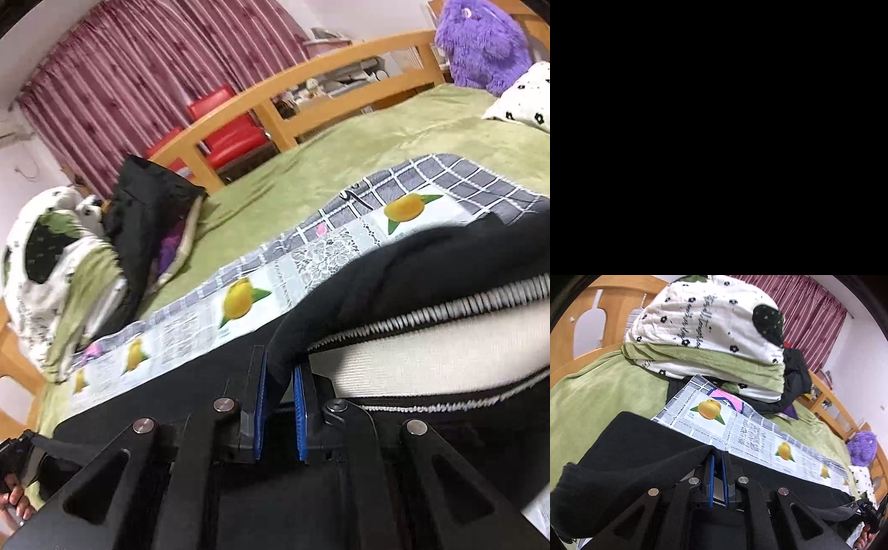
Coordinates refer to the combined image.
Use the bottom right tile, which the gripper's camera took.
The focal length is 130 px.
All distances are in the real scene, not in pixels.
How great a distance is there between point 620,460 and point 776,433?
1.328 feet

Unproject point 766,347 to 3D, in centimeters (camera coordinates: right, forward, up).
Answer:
(14.6, 31.5, 22.0)

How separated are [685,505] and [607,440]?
19.8 cm

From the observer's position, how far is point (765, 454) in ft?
0.969

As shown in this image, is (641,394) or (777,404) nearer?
(641,394)

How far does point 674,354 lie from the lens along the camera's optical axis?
0.343 meters

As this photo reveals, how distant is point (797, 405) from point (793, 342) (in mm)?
1581

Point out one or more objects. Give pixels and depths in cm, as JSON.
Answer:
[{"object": "printed cloth", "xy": [740, 427], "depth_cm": 32.4}, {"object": "black pants", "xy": [635, 451], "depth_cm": 17.4}]

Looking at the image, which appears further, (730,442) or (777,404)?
(777,404)

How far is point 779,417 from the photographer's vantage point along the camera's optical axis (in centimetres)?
50.9

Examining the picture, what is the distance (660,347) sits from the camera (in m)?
0.341

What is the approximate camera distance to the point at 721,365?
13.63 inches

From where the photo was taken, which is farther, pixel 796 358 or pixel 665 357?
pixel 796 358

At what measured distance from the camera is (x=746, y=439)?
0.997ft

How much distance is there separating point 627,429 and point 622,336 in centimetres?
46.9

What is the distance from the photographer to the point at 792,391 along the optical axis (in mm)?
445

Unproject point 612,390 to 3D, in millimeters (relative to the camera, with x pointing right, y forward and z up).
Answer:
(-276, 254, 84)

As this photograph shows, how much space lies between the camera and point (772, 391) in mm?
391
